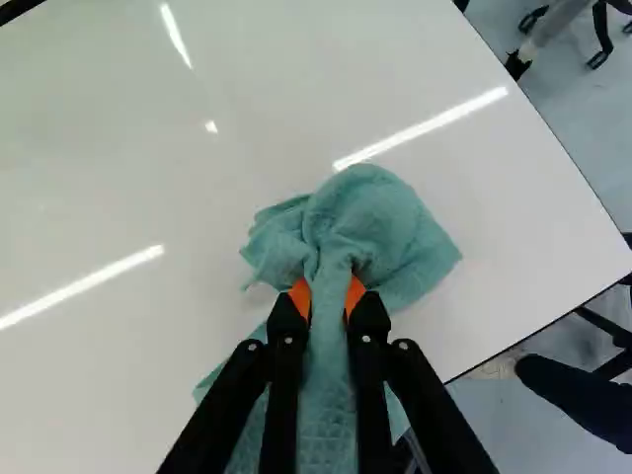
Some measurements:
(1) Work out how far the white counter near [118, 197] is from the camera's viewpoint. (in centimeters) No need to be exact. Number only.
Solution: 22
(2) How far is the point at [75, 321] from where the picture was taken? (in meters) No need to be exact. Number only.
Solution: 0.21
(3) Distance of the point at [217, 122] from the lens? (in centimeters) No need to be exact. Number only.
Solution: 24
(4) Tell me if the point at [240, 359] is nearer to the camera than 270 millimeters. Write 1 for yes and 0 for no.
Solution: 1
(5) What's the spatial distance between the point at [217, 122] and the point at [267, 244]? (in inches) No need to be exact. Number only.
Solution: 6
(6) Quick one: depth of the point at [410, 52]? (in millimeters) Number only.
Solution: 244
